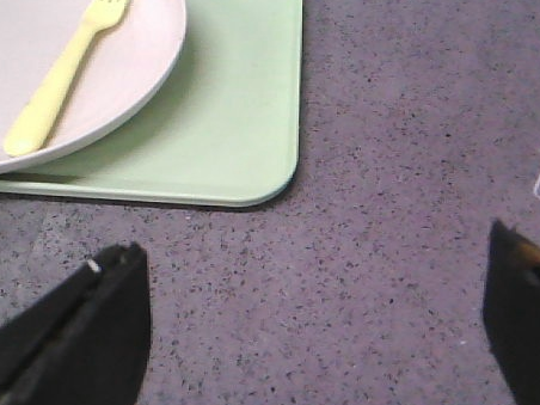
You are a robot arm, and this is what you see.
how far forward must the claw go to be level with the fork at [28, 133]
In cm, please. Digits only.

22.5

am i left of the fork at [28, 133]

No

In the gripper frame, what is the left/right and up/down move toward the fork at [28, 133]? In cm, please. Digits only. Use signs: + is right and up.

[-16.6, -5.8]

